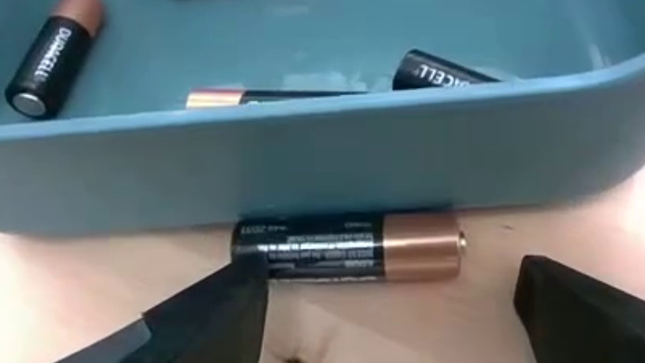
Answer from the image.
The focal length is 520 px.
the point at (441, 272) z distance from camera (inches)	4.1
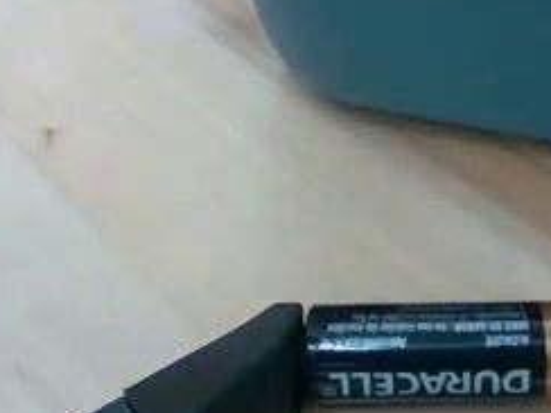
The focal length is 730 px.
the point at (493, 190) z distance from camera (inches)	4.8
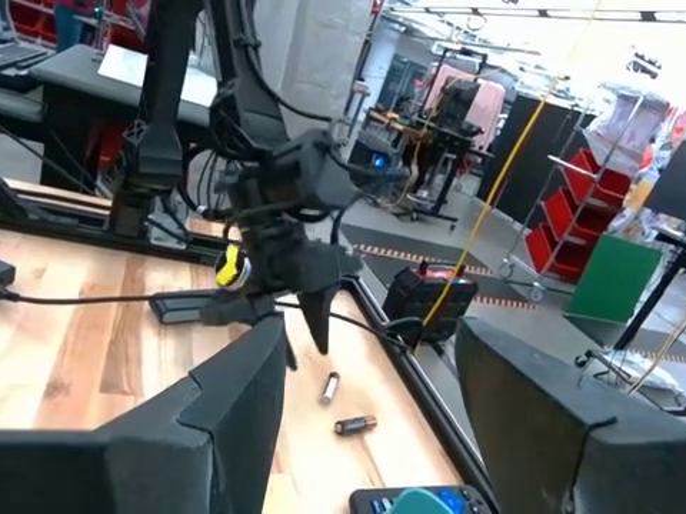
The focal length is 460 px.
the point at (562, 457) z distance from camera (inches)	2.5
